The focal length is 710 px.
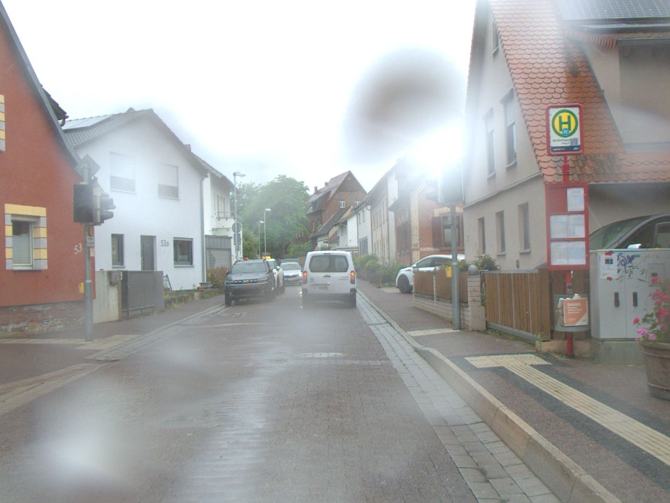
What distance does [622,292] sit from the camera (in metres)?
8.80

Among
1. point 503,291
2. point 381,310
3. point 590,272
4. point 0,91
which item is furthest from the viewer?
point 381,310

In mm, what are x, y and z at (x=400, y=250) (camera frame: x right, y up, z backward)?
(4103, 43, -44364)

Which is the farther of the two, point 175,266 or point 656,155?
point 175,266

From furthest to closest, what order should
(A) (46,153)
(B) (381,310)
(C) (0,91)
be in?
(B) (381,310) > (A) (46,153) > (C) (0,91)

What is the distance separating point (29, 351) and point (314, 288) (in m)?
10.7

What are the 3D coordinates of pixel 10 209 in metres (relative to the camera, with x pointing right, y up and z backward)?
(-7.18, 0.88, -15.62)

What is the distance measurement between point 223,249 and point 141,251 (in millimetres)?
19404

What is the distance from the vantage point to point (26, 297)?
16.0 metres

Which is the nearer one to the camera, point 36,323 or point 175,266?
point 36,323

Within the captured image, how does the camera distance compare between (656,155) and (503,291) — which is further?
(656,155)

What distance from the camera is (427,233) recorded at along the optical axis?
37.3 m

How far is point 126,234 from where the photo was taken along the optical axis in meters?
28.4

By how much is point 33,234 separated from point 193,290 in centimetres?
1633

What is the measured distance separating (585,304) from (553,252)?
0.74 meters

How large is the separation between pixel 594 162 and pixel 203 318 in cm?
1218

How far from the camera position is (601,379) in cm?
721

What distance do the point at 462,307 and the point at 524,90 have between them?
4.55 m

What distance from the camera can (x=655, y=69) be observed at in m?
13.7

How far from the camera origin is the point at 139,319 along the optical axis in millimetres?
20662

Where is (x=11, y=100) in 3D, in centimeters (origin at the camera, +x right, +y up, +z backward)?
(-723, 321, -1579)

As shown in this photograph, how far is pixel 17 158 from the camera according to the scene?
15949 millimetres

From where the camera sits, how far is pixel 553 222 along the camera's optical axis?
906 cm
